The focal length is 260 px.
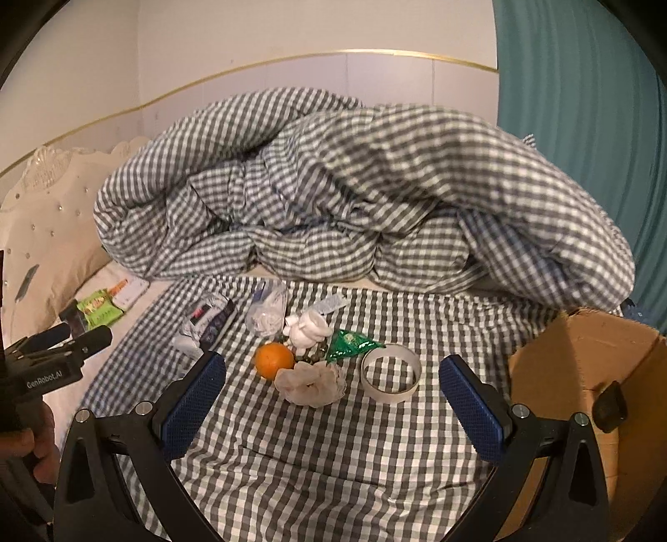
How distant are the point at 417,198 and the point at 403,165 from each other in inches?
3.27

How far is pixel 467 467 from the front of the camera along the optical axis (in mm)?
216

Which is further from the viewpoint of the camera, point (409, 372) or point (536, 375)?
point (409, 372)

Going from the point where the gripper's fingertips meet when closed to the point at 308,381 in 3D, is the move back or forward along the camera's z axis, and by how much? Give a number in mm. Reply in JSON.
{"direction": "forward", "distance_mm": 170}

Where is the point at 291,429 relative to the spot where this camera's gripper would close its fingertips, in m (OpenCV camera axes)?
(-0.054, 0.151, 0.153)

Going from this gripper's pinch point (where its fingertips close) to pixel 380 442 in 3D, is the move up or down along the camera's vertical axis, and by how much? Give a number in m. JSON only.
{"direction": "down", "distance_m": 0.160}

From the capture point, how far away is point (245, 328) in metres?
0.424

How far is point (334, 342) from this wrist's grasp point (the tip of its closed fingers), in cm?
23.5

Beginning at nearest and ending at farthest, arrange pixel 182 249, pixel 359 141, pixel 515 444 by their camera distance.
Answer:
pixel 515 444
pixel 359 141
pixel 182 249

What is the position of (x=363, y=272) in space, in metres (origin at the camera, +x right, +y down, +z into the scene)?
(0.057, -0.014, 0.491)

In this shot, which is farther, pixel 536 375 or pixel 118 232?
pixel 118 232

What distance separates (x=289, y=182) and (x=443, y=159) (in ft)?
0.830

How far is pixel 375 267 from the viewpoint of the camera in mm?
495

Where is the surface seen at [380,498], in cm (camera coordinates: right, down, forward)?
(5.1, 23.7, 20.1)

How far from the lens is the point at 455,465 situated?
0.730ft

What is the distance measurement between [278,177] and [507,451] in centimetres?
46.4

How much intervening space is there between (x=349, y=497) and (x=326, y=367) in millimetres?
179

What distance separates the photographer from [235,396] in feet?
1.042

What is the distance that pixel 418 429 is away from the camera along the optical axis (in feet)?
0.884

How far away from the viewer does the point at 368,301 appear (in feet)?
1.478

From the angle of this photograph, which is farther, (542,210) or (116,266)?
(116,266)

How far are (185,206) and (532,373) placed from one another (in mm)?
677

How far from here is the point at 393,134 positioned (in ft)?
1.029

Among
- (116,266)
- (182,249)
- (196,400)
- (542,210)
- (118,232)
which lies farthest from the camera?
(116,266)

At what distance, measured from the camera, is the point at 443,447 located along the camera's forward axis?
0.799 ft

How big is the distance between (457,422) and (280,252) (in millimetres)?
424

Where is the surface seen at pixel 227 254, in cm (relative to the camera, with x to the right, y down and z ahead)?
(-22.5, -5.3, 51.2)
